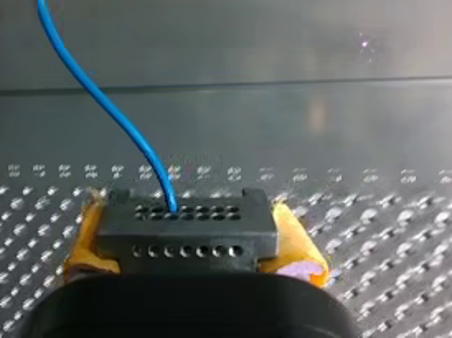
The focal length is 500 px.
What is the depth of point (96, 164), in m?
0.337
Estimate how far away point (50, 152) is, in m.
0.345
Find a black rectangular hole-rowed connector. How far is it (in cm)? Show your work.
Location: (216, 236)
Opposite edges: (99, 233), (276, 230)
Size in pixels = sqrt((276 - 99)^2 + (233 - 230)^2) = 177 px
True size: about 3.9 cm
Depth = focal length * true size / size in pixels = 500 * 3.9 / 177 = 11.0 cm
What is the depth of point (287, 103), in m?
0.295
